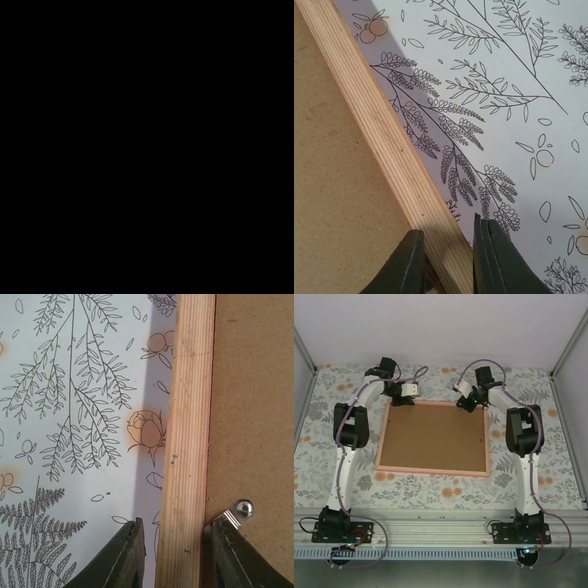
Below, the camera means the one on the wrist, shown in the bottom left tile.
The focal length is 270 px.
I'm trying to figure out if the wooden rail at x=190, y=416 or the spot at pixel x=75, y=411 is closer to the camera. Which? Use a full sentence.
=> The nearer to the camera, of the wooden rail at x=190, y=416 and the spot at pixel x=75, y=411, is the wooden rail at x=190, y=416.
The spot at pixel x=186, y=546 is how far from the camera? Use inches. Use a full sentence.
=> Measured from the camera, the spot at pixel x=186, y=546 is 4in away.
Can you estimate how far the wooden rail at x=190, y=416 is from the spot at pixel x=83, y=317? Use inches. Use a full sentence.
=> Measured in 3D, the distance from the spot at pixel x=83, y=317 to the wooden rail at x=190, y=416 is 4in.
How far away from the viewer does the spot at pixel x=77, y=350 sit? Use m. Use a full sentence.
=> Measured from the camera, the spot at pixel x=77, y=350 is 0.15m away.
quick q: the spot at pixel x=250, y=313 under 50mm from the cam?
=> No
